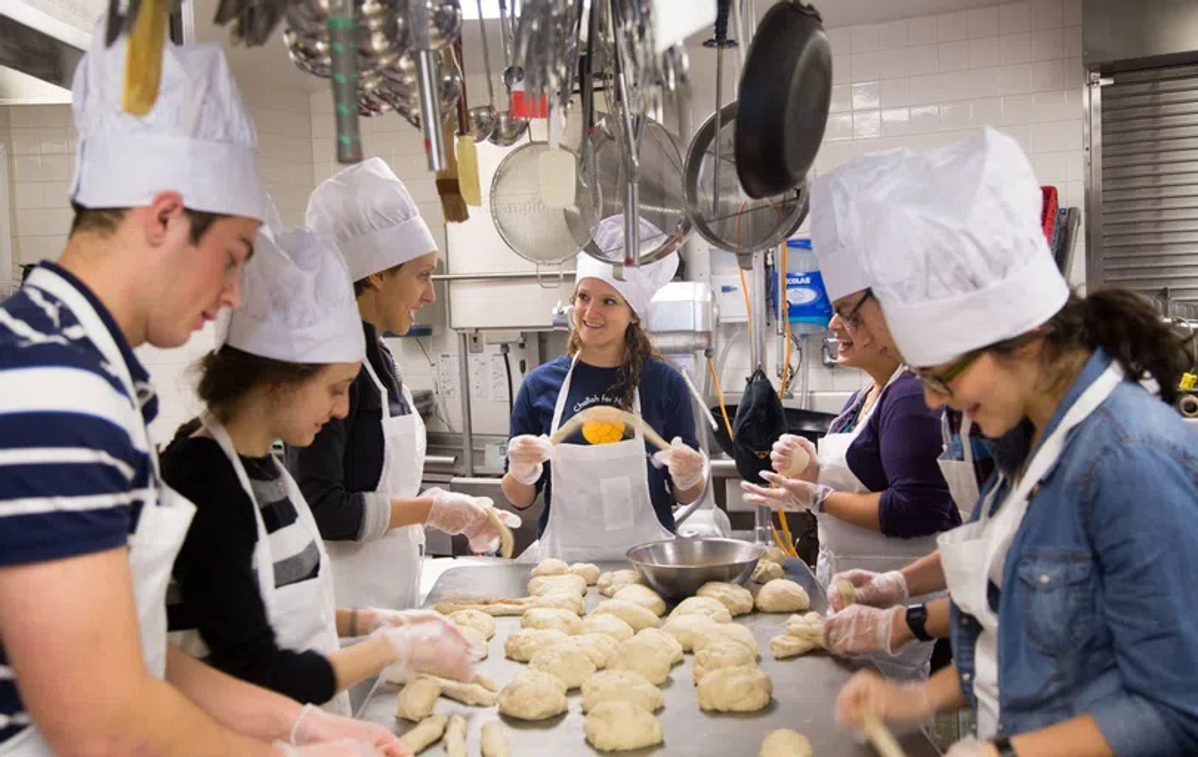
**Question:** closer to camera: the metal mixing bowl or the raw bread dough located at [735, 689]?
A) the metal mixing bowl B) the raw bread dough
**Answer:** B) the raw bread dough

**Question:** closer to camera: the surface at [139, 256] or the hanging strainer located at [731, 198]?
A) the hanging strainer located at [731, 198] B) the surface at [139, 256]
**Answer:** B) the surface at [139, 256]

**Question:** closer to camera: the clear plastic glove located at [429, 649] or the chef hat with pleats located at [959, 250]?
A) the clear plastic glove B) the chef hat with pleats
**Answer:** B) the chef hat with pleats

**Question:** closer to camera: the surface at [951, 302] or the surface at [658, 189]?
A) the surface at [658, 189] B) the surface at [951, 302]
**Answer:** B) the surface at [951, 302]

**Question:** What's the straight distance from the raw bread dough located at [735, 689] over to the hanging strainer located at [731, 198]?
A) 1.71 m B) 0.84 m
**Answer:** B) 0.84 m

